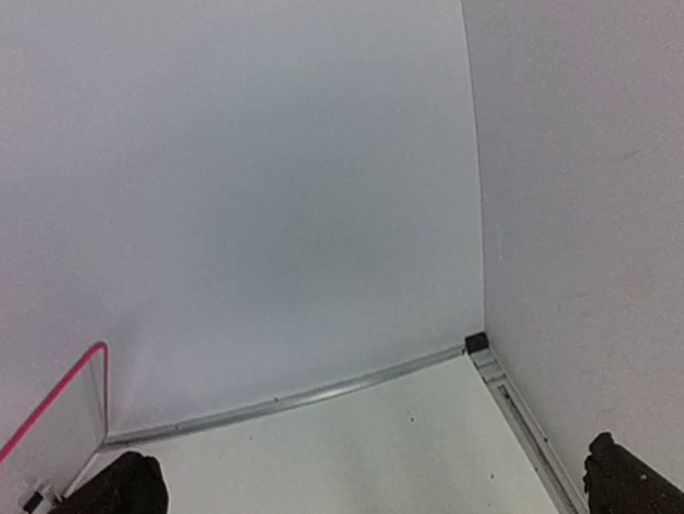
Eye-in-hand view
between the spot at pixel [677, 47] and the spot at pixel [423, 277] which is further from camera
The spot at pixel [423, 277].
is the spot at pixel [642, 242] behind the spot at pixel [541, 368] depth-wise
no
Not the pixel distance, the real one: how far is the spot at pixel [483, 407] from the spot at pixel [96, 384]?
Around 50.8 cm.
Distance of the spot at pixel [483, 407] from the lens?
Approximately 60.6 cm.
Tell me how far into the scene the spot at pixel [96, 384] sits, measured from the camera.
Around 63.2 cm.
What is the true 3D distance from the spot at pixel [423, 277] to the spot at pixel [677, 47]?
It comes to 45.3 cm.
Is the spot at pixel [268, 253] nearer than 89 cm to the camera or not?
yes
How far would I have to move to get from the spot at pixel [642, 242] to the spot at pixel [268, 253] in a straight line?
Close to 39.7 cm.
